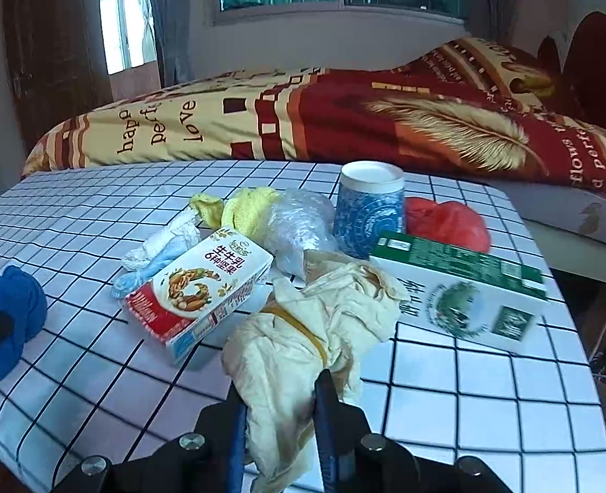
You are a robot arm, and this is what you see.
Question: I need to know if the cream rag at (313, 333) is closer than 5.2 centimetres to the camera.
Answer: No.

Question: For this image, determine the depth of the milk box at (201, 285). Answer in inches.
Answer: Estimated at 8.6 inches.

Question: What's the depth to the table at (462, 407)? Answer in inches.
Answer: Roughly 6.6 inches.

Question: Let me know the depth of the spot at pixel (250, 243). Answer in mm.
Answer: It's roughly 256 millimetres from the lens.

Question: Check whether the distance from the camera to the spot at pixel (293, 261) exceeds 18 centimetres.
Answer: Yes.

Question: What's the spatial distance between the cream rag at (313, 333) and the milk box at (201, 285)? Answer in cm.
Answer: 13.5 centimetres or so.

